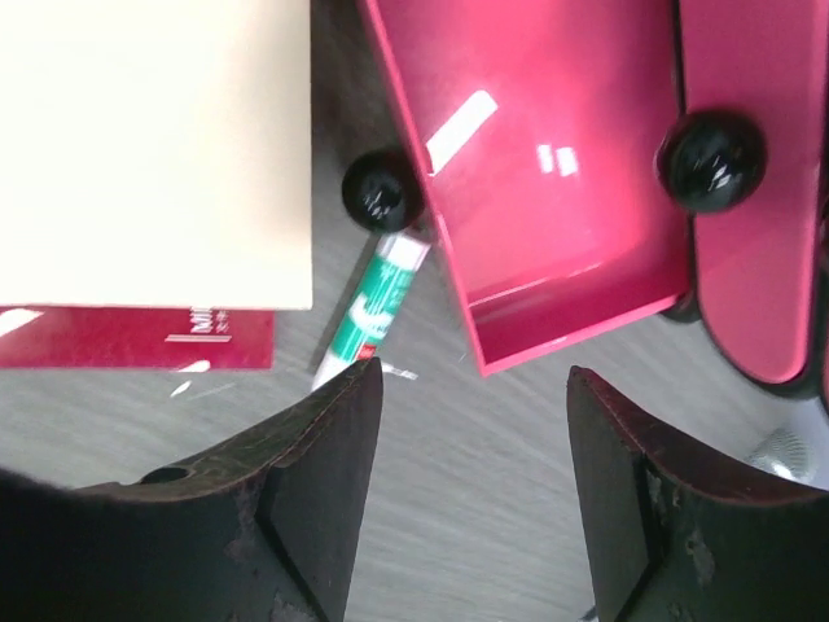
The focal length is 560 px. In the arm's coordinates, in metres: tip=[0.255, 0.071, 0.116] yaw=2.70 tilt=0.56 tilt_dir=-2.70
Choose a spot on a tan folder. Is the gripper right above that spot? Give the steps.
Tan folder: pixel (112, 143)
Going straight down, the gripper lands at: (391, 262)
Error right in the image ≈ -0.083 m
Error up in the image ≈ 0.052 m
Image right, in the arm's axes = (cos(yaw), sin(yaw)) = (cos(2.70), sin(2.70)) = (-0.904, 0.427)
Image up, in the arm's axes = (-sin(yaw), cos(yaw)) = (-0.427, -0.904)
Move = error right * image right + error up * image up = -0.083 * (-0.904, 0.427) + 0.052 * (-0.427, -0.904) = (0.053, -0.082) m
Target = tip + move = (0.255, 0.071) + (0.053, -0.082) = (0.308, -0.011) m
Distance to move = sqrt(0.053^2 + (-0.082)^2) = 0.098 m
Lined up (within 0.02 m)? 0.098 >= 0.02, so no
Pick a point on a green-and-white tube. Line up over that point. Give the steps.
Green-and-white tube: pixel (371, 311)
Going straight down, the gripper lands at: (391, 262)
Error right in the image ≈ -0.010 m
Error up in the image ≈ -0.021 m
Image right, in the arm's axes = (cos(yaw), sin(yaw)) = (cos(2.70), sin(2.70)) = (-0.904, 0.427)
Image up, in the arm's axes = (-sin(yaw), cos(yaw)) = (-0.427, -0.904)
Move = error right * image right + error up * image up = -0.010 * (-0.904, 0.427) + (-0.021) * (-0.427, -0.904) = (0.018, 0.015) m
Target = tip + move = (0.255, 0.071) + (0.018, 0.015) = (0.273, 0.086) m
Distance to move = sqrt(0.018^2 + 0.015^2) = 0.023 m
Already lined up (within 0.02 m)? 0.023 >= 0.02, so no
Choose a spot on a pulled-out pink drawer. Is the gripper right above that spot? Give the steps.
Pulled-out pink drawer: pixel (539, 169)
Going straight down, the gripper lands at: (391, 262)
Error right in the image ≈ 0.069 m
Error up in the image ≈ 0.029 m
Image right, in the arm's axes = (cos(yaw), sin(yaw)) = (cos(2.70), sin(2.70)) = (-0.904, 0.427)
Image up, in the arm's axes = (-sin(yaw), cos(yaw)) = (-0.427, -0.904)
Move = error right * image right + error up * image up = 0.069 * (-0.904, 0.427) + 0.029 * (-0.427, -0.904) = (-0.075, 0.003) m
Target = tip + move = (0.255, 0.071) + (-0.075, 0.003) = (0.180, 0.074) m
Distance to move = sqrt((-0.075)^2 + 0.003^2) = 0.075 m
Lined up (within 0.02 m)? 0.075 >= 0.02, so no
